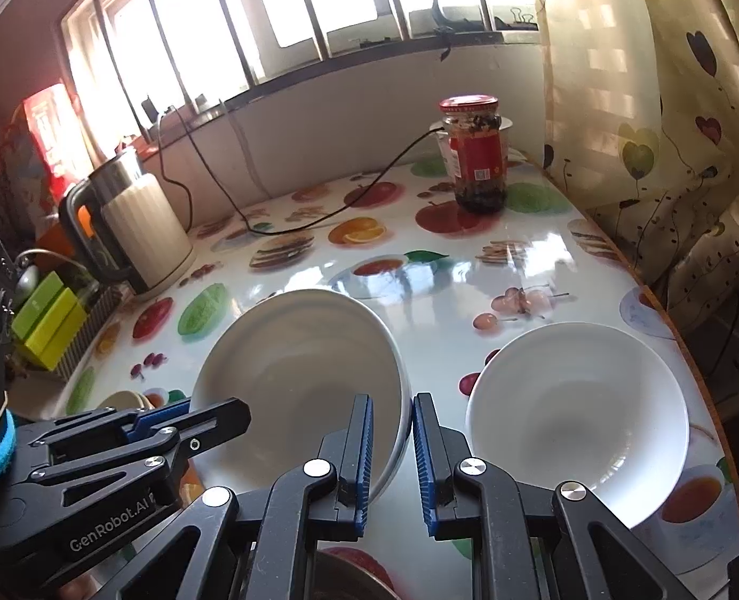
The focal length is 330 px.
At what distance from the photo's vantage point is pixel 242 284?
0.40 metres

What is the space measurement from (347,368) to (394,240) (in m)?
0.24

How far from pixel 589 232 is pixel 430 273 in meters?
0.18

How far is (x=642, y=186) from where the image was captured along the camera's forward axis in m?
0.30

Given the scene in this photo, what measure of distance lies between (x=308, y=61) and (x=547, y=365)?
0.64 meters

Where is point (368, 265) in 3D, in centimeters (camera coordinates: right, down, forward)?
(-0.1, -3.6, 34.5)

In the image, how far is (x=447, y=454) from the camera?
0.08m

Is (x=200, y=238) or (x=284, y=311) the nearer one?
(x=284, y=311)

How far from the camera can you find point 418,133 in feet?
1.69

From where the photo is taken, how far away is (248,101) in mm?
490

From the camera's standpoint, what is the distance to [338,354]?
0.16 m

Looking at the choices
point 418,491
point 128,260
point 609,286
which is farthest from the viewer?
point 128,260

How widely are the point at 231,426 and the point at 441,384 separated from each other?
0.14 meters

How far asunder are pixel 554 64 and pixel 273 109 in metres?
0.47

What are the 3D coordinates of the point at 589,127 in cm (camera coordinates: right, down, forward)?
(30.0, -24.7, 33.4)

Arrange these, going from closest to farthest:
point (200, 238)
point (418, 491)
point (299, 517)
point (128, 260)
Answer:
point (299, 517), point (418, 491), point (128, 260), point (200, 238)

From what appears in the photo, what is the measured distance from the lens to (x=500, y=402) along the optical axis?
5.75 inches

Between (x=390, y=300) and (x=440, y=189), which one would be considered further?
(x=440, y=189)

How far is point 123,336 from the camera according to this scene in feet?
1.34

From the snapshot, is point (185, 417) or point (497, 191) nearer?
point (185, 417)

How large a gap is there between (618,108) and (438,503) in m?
0.47

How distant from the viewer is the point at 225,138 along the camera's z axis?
0.53m

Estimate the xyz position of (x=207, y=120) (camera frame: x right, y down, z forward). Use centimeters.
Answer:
(-31.7, -34.9, 51.1)
